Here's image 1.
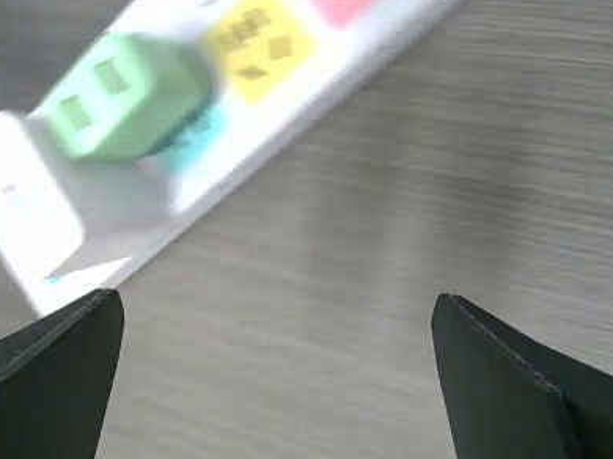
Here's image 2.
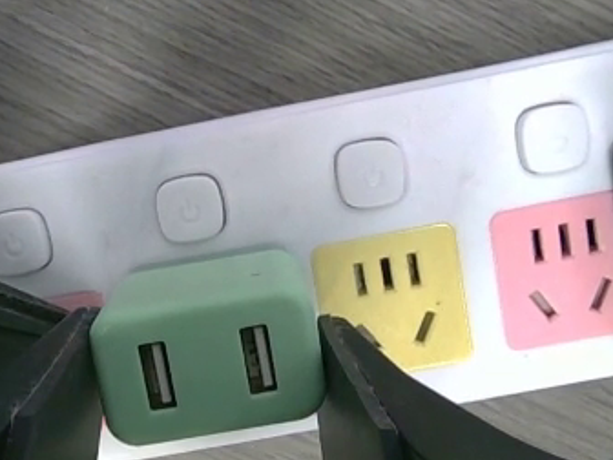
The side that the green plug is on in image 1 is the left.
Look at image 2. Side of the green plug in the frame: left.
